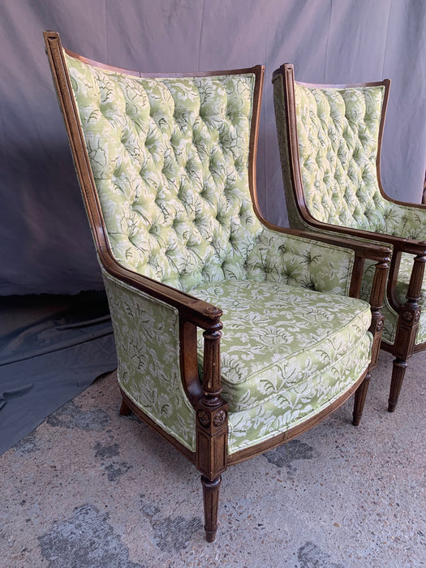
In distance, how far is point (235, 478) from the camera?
128 centimetres

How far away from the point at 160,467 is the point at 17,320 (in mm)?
1148

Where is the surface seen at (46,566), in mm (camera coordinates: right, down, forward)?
(-409, 694, 998)

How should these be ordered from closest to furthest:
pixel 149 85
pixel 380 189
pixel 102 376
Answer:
pixel 149 85 < pixel 102 376 < pixel 380 189

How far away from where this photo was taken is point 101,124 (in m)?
1.19

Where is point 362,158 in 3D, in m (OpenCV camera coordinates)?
(0.74, -0.62, 2.02)

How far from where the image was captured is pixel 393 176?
2.44m

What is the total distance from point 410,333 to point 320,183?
30.2 inches

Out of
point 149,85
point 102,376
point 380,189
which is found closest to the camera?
point 149,85

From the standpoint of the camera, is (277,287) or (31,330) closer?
(277,287)

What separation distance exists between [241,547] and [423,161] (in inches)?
89.7

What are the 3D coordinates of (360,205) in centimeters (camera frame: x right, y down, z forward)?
(74, -39, 204)

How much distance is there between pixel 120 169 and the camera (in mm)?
1254

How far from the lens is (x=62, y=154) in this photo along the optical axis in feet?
6.29

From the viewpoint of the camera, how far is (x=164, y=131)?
1.39m

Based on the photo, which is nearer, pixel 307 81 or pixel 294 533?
pixel 294 533

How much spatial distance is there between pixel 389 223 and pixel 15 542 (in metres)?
2.01

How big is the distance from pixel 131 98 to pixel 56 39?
266 mm

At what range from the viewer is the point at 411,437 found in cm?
143

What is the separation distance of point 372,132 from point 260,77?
2.57 ft

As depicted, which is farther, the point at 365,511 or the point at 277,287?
the point at 277,287

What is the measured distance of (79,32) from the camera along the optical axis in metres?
1.74

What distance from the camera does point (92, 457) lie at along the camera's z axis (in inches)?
52.8
